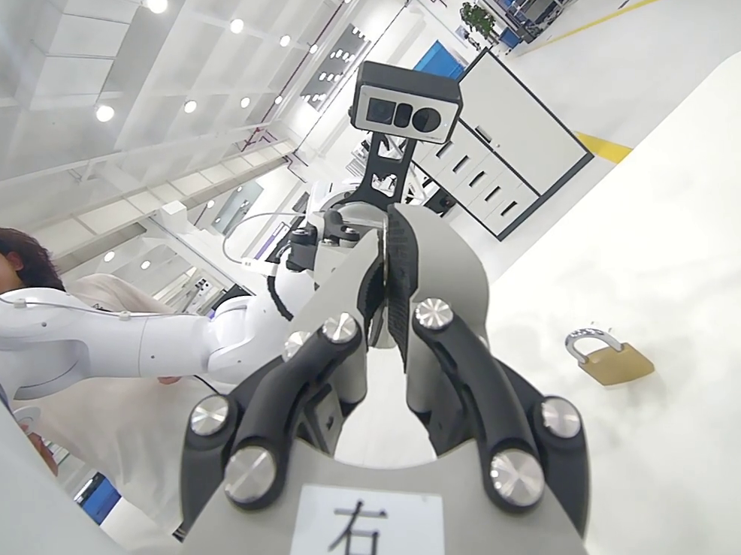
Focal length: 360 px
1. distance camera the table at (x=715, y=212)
29.0 centimetres
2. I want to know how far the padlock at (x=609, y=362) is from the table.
15.8 centimetres
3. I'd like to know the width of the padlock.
5.5 centimetres
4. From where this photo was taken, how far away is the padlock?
27.3 centimetres
